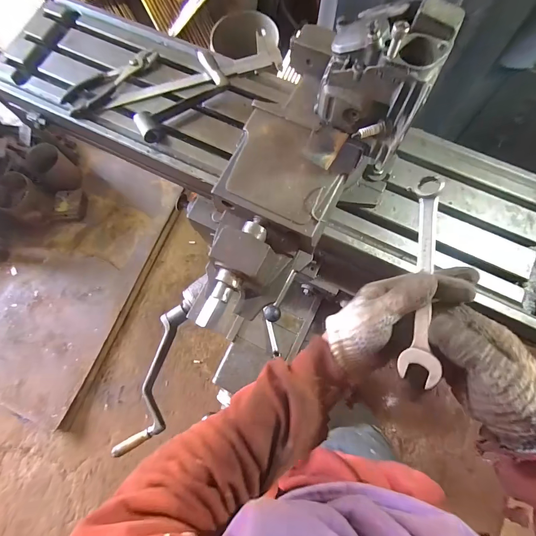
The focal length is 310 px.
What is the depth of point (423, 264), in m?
0.31
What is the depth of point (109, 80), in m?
0.57
